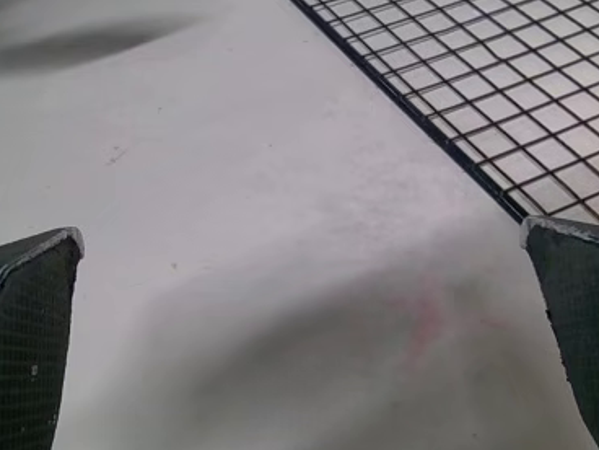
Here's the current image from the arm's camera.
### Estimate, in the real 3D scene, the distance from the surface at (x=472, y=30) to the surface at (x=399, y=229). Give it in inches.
4.0

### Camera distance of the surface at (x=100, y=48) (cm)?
23.5

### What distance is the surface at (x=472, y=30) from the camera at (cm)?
23.7

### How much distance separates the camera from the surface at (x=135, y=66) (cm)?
22.6

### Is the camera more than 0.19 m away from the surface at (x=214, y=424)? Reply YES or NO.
NO

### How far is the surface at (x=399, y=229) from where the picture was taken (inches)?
6.8

